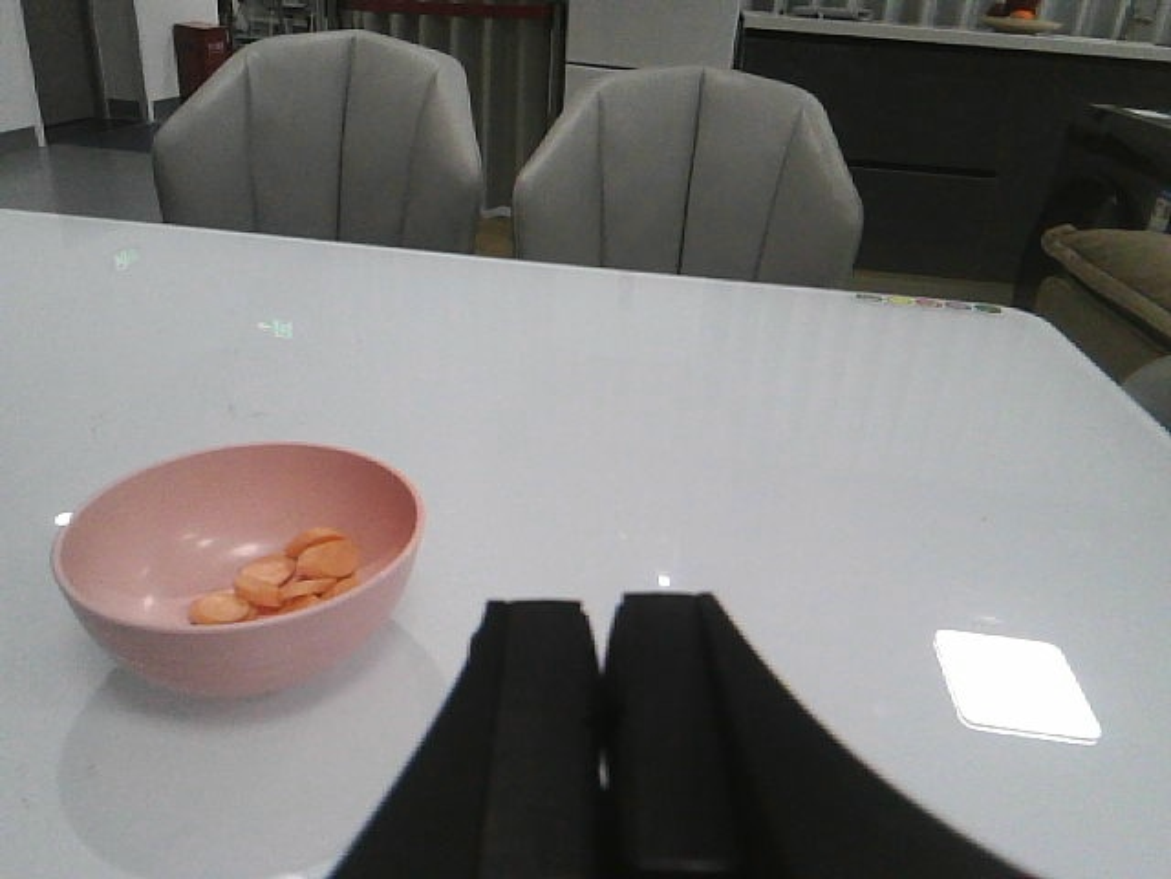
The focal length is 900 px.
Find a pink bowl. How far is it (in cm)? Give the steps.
Location: (128, 632)
Opposite edges: (53, 570), (410, 570)
Span in the image = 410 - 53 = 357 px
Actual span ~ 12.3 cm
Distance from the camera = focal length * actual span / span in the image = 900 * 12.3 / 357 = 31.0 cm
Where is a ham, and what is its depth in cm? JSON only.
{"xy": [280, 577], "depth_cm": 38.7}
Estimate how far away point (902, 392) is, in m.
0.686
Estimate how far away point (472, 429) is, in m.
0.575
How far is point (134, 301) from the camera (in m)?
0.736
